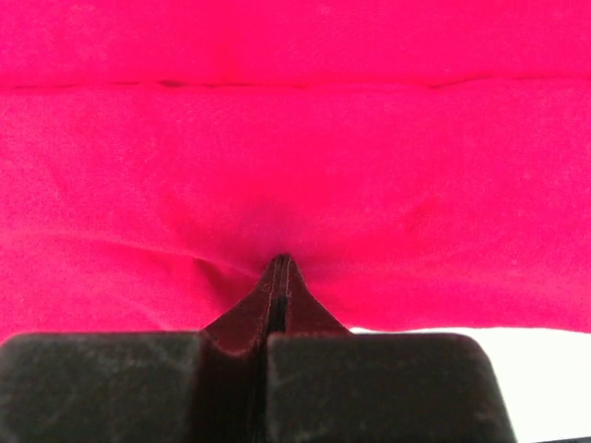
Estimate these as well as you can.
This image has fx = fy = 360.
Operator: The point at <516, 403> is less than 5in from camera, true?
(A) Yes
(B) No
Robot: (B) No
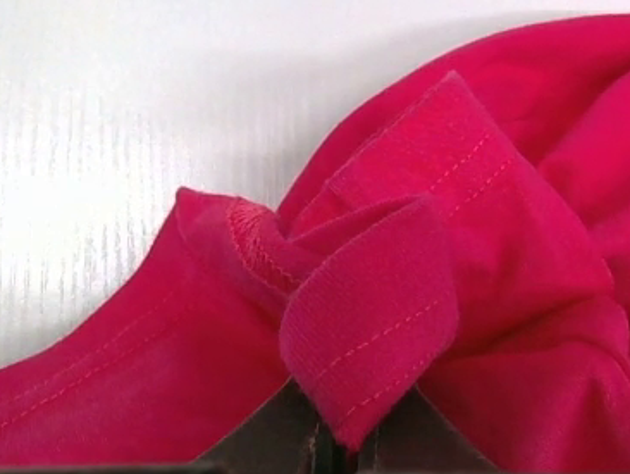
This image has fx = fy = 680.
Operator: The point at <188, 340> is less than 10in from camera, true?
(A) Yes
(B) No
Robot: (A) Yes
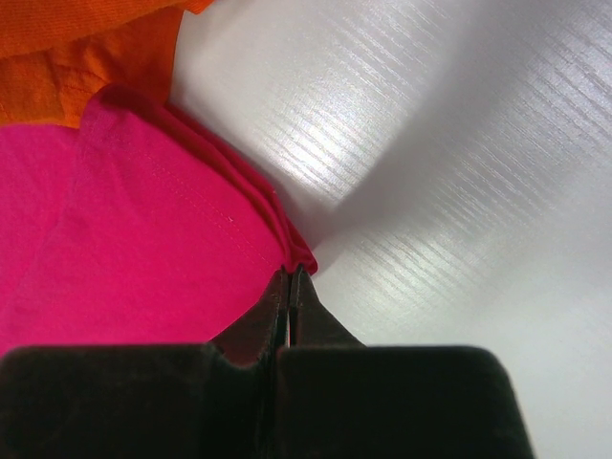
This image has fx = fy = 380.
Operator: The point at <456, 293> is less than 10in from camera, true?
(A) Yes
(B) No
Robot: (A) Yes
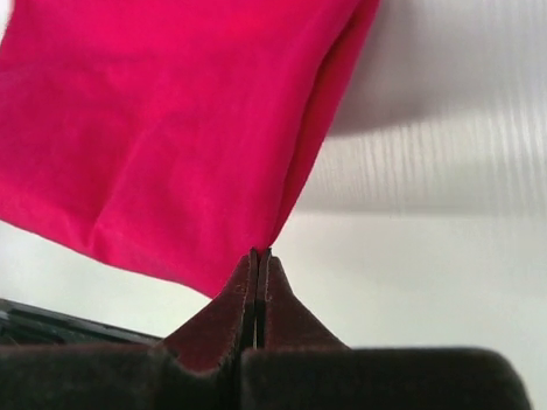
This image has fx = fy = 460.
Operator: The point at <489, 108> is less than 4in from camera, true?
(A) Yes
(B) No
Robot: (B) No
